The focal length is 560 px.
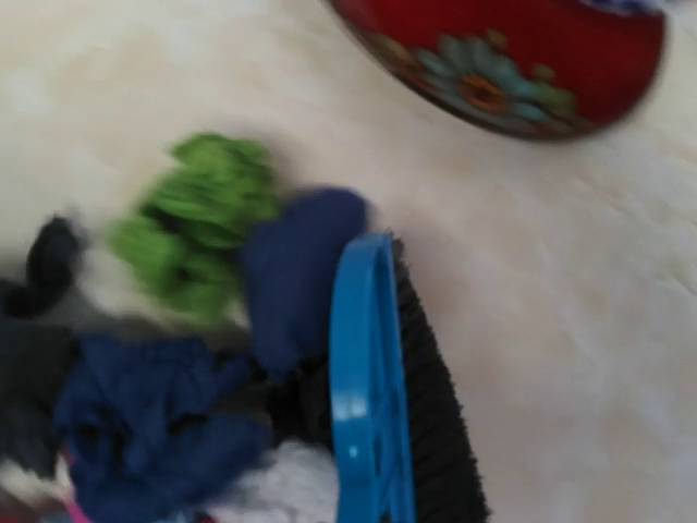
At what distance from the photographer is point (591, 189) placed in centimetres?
20.3

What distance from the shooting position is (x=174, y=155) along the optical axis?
0.15 metres

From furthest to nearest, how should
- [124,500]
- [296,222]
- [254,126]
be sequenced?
[254,126] > [296,222] > [124,500]

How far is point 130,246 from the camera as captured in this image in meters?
0.14

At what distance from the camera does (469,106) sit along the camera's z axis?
6.90 inches

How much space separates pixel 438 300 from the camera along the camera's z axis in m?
0.18

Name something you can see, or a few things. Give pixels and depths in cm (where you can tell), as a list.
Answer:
- green scrap (196, 223): 14.6 cm
- red bowl (512, 55): 19.3 cm
- blue hand brush (376, 403)

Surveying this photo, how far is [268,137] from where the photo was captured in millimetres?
174

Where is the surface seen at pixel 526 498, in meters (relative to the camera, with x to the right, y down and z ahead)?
(0.064, 0.082, 0.179)

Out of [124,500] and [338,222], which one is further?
[338,222]

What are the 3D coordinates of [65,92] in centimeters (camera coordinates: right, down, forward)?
(-8.7, -5.3, 16.0)

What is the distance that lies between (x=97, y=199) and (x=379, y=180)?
0.293 feet

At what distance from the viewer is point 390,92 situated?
0.613ft

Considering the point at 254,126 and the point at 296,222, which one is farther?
the point at 254,126

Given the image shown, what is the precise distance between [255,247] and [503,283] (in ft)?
0.29

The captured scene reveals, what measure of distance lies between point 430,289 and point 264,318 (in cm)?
6.4

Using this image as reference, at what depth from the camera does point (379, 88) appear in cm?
18.6

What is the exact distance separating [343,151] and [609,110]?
101mm
